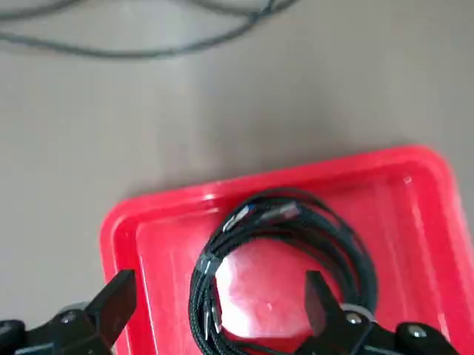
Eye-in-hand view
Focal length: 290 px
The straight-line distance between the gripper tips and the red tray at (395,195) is 22.0 cm.
